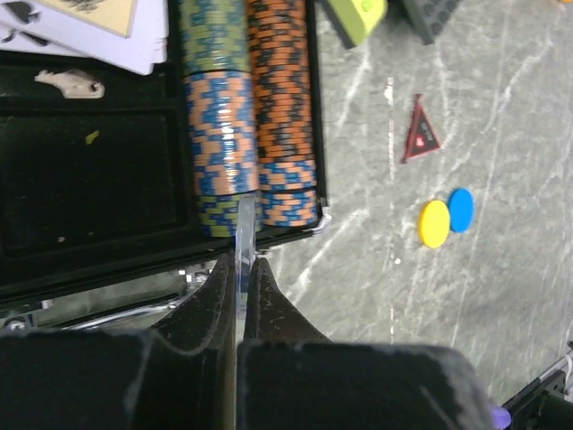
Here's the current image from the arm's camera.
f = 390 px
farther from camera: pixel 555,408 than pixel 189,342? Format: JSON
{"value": true}

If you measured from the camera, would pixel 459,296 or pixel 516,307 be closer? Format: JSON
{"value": "pixel 459,296"}

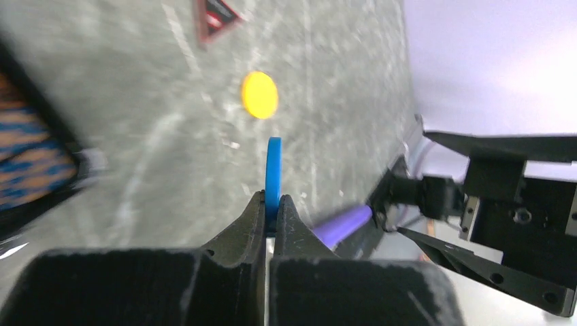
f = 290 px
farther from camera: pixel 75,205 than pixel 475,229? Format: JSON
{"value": false}

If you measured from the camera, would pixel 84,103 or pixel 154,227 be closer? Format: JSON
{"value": "pixel 84,103"}

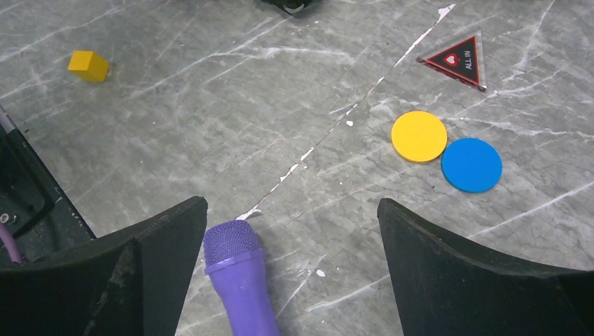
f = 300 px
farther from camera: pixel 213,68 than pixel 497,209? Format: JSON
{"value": true}

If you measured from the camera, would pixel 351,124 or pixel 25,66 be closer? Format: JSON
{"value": "pixel 351,124"}

